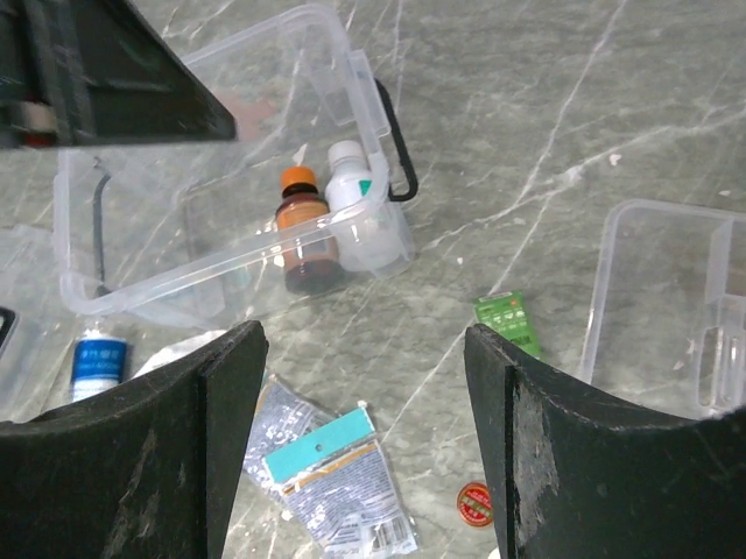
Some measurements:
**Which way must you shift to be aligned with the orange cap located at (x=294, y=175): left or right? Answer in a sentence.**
In this image, the orange cap located at (x=294, y=175) sits on the gripper's left.

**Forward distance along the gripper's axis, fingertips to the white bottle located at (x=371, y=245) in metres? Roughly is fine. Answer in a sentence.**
Only counting the approach direction, the white bottle located at (x=371, y=245) is forward of the fingertip plane by 0.14 m.

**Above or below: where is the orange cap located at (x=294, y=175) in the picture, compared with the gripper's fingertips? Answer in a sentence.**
The orange cap located at (x=294, y=175) appears above the gripper's fingertips in the picture.

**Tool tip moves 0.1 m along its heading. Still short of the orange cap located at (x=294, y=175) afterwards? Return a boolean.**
true

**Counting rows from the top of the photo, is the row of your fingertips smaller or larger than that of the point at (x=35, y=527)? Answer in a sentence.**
The row number is smaller for the fingertips.

